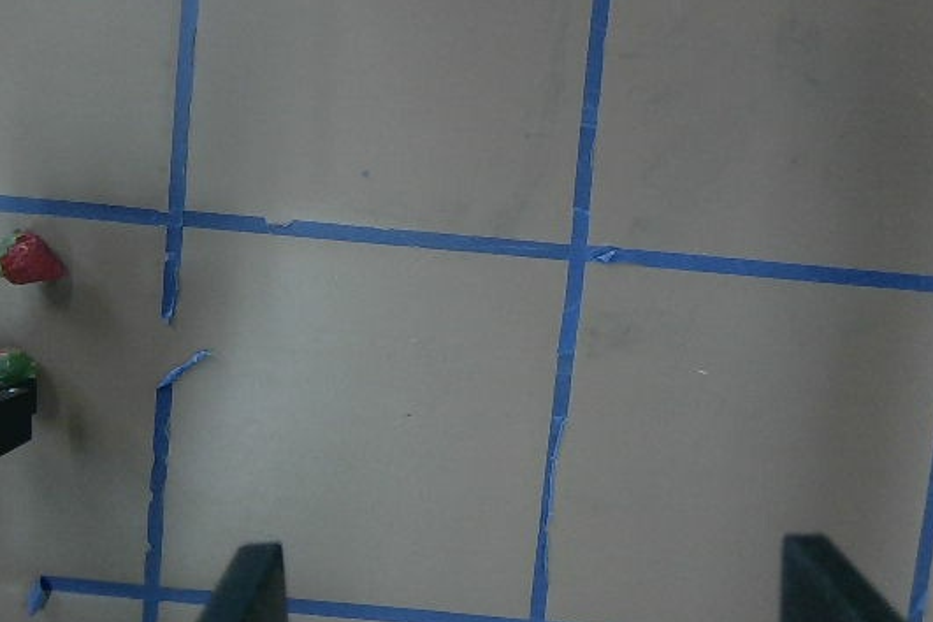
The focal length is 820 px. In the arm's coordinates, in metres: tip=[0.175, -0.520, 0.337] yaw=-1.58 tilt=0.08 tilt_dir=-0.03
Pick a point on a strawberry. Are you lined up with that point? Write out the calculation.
Strawberry: pixel (25, 260)
Where the gripper would land: (492, 347)
Offset right in the image ≈ -0.268 m
Offset up in the image ≈ 0.059 m
Image right, in the arm's axes = (cos(yaw), sin(yaw)) = (cos(-1.58), sin(-1.58)) = (-0.009, -1.000)
Image up, in the arm's axes = (-sin(yaw), cos(yaw)) = (1.000, -0.009)
Move = offset right · image right + offset up · image up = -0.268 · (-0.009, -1.000) + 0.059 · (1.000, -0.009) = (0.061, 0.267) m
Goal = tip + move = (0.175, -0.520) + (0.061, 0.267) = (0.236, -0.253) m
Length of the move = √(0.061² + 0.267²) = 0.274 m
Lined up (within 0.02 m)? 0.274 ≥ 0.02, so no
